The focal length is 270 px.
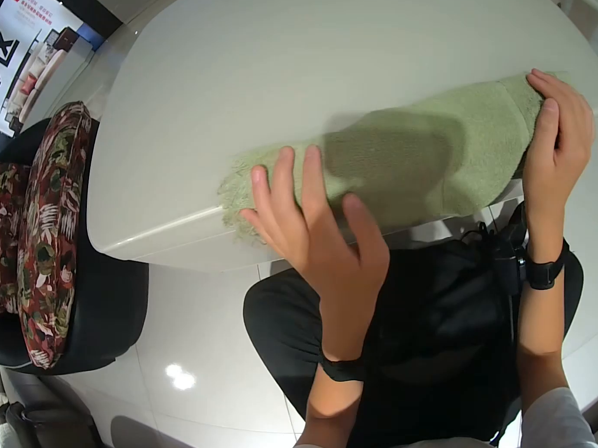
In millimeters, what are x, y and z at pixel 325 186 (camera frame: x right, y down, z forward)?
(20, -29, 201)

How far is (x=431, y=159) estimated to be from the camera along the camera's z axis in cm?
18.4

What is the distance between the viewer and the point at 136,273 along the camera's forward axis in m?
0.750

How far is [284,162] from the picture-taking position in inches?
8.08

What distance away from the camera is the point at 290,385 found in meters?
0.402

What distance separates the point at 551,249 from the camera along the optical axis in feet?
0.615

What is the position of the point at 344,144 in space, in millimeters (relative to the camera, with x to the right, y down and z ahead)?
(34, -60, 190)

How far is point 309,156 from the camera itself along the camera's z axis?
0.200m

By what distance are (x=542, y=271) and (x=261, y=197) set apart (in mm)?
316

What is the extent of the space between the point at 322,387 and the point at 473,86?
38.7 centimetres

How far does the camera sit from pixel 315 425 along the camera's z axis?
0.999 ft

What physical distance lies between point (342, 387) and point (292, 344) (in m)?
0.103

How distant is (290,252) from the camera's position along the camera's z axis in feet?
0.728

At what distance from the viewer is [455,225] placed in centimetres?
53.9

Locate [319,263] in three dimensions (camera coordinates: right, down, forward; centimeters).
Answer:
(1.6, 3.2, 21.2)
